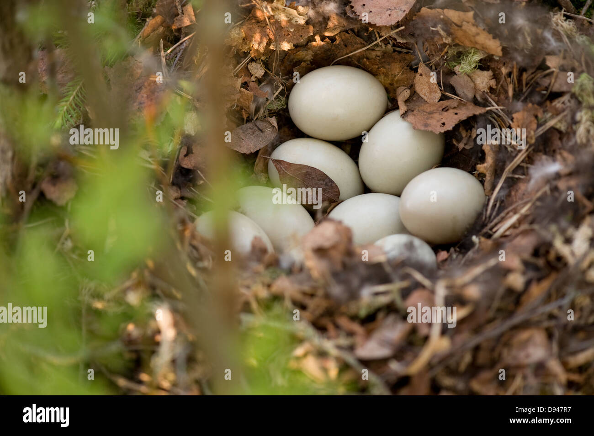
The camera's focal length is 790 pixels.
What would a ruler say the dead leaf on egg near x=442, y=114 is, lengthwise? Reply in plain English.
Around 47 mm long.
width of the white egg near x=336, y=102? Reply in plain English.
46 mm wide.
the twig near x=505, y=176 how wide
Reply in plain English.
Around 3 mm, I'd say.
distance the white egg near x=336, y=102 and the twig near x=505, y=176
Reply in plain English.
~110 mm
